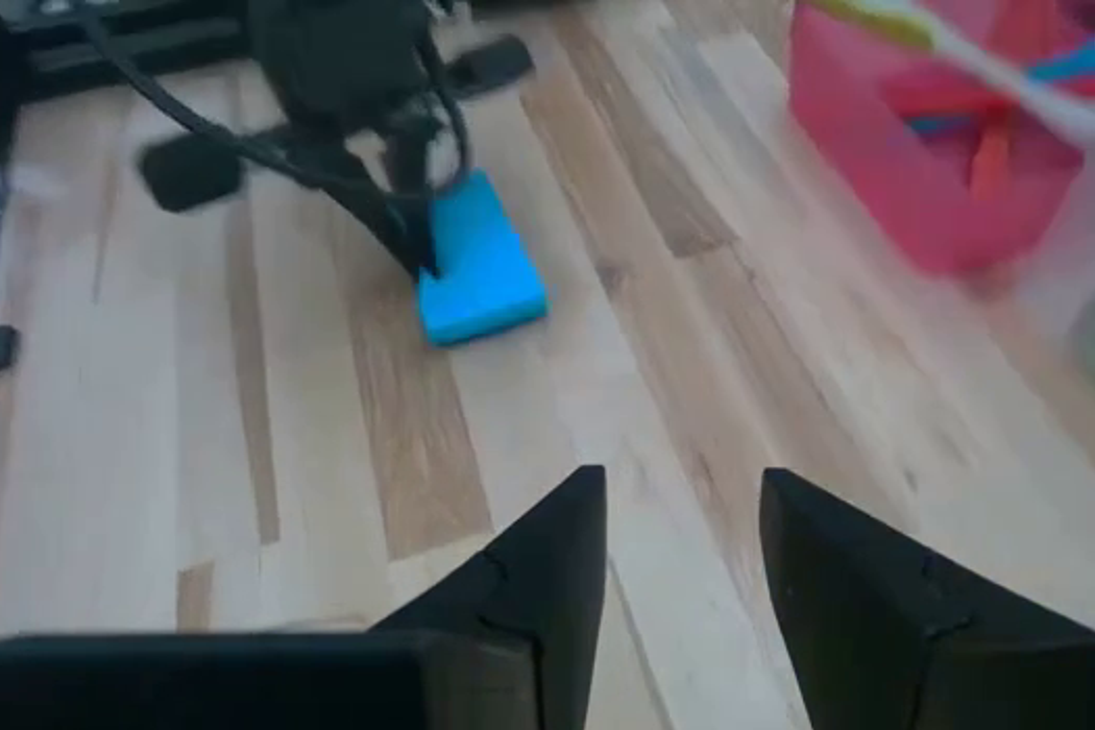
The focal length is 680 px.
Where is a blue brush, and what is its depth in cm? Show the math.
Pixel: (482, 299)
Opposite edges: (418, 289), (517, 239)
Apparent size = sqrt((517 - 418)^2 + (289 - 239)^2) = 111 px
True size: about 5.8 cm
Depth = focal length * true size / apparent size = 680 * 5.8 / 111 = 35.5 cm
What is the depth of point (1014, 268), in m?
0.357
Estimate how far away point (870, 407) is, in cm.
31.9
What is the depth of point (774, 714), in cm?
24.9
